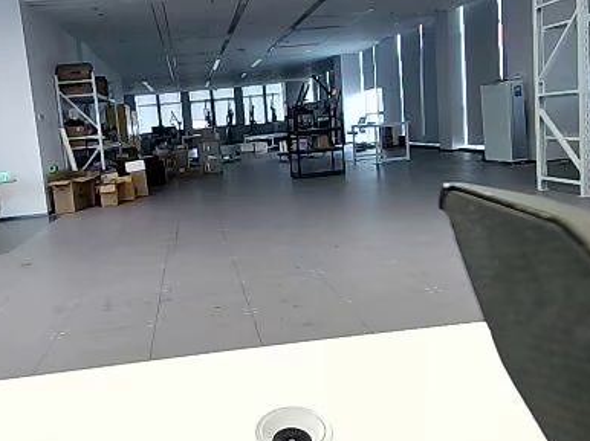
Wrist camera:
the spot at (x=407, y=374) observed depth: 20 inches
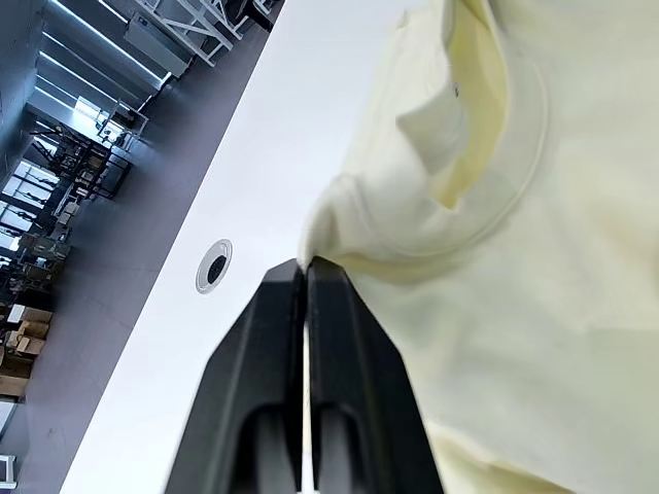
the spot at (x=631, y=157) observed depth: 4 inches
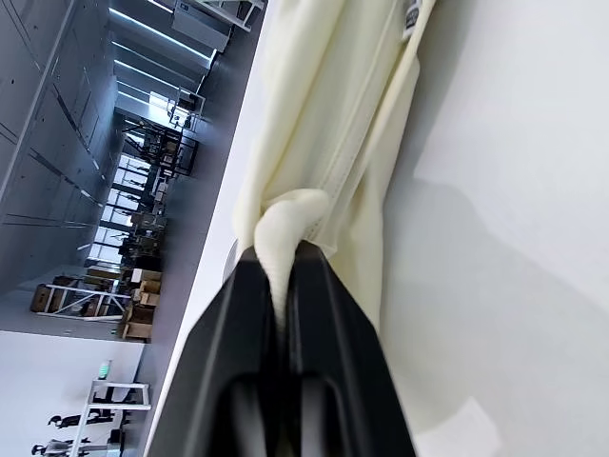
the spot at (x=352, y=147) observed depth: 4 inches
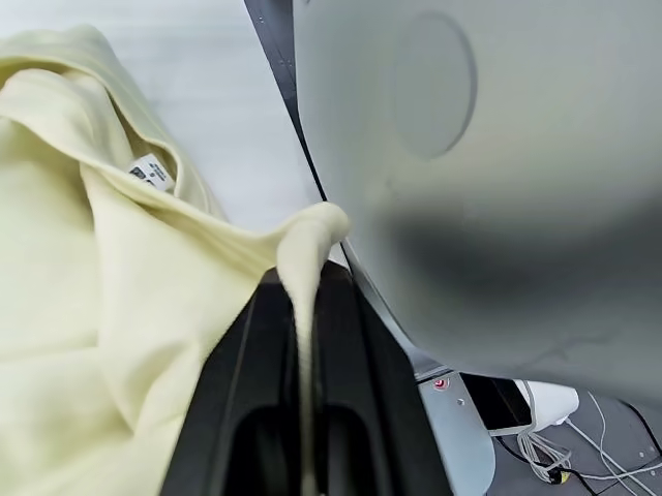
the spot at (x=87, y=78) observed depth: 6 inches
